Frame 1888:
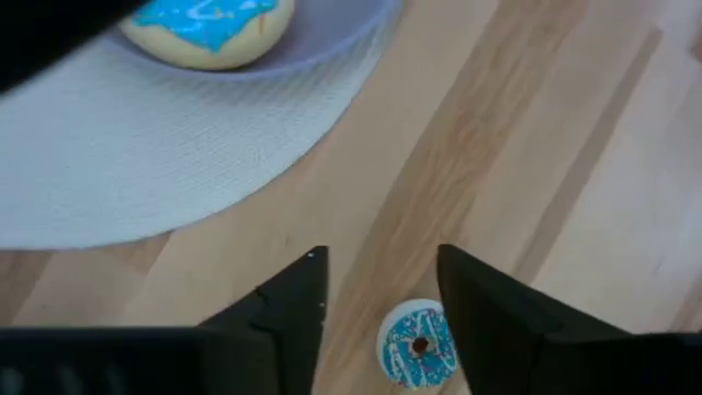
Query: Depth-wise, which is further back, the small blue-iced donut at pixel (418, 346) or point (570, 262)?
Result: point (570, 262)
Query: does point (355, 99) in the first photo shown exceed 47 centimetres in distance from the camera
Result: nope
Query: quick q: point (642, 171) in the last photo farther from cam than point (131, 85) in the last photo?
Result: yep
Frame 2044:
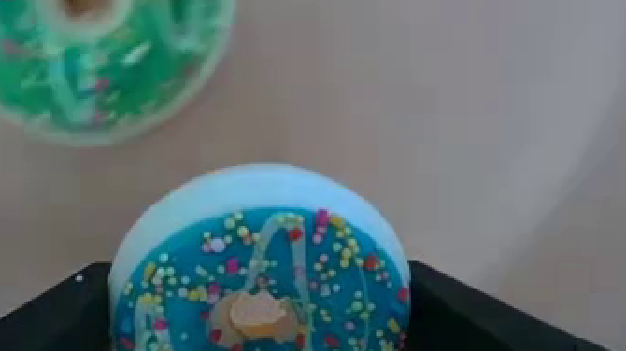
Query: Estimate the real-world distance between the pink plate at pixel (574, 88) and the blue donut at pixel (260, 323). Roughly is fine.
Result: 8 centimetres
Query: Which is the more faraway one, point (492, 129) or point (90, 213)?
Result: point (492, 129)
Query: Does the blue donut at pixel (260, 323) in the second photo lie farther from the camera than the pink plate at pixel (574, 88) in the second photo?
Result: nope
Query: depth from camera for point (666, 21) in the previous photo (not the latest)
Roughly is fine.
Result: 22 centimetres
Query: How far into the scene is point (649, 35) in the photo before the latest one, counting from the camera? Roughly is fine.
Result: 22 centimetres
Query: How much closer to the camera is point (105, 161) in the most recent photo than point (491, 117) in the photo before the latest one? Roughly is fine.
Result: 9 centimetres
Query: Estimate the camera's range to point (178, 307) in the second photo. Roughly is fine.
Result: 9 centimetres
